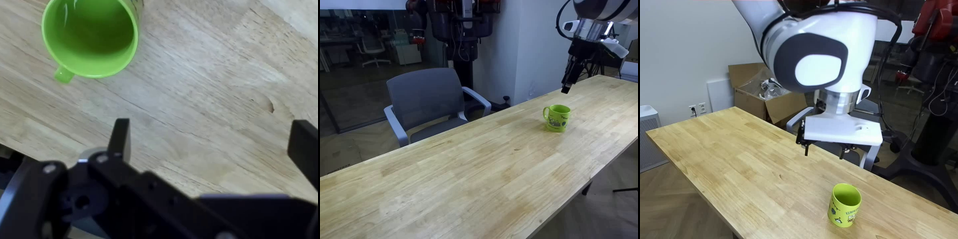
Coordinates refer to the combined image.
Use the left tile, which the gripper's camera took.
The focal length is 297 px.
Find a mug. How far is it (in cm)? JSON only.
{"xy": [92, 27], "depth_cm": 34.8}
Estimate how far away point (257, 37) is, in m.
0.361
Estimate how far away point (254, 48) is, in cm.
36.7
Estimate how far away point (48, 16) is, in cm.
25.8
